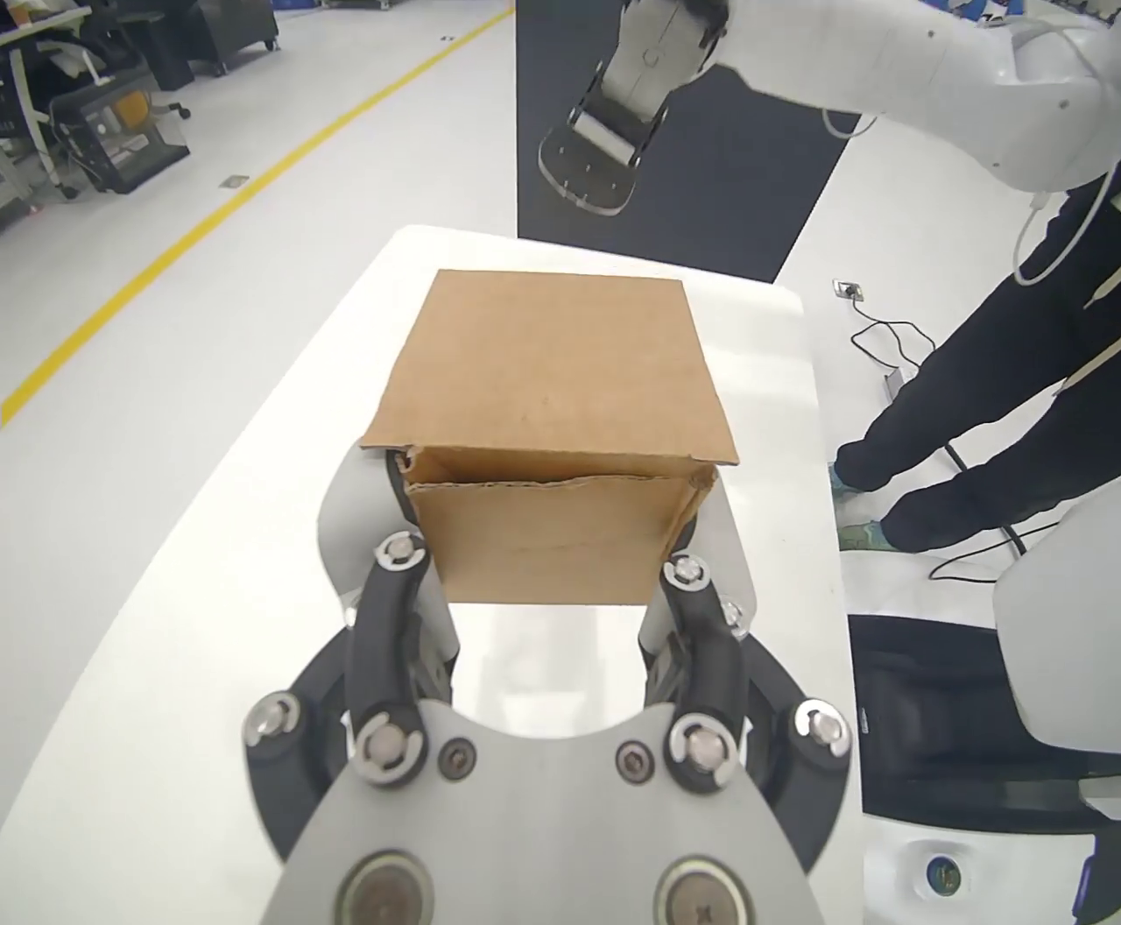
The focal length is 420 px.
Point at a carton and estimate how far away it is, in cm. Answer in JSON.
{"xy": [551, 368], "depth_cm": 10.9}
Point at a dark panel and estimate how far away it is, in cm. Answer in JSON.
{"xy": [666, 174], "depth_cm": 98.0}
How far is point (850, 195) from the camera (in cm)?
228.8
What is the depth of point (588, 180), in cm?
24.7
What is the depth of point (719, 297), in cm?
56.5
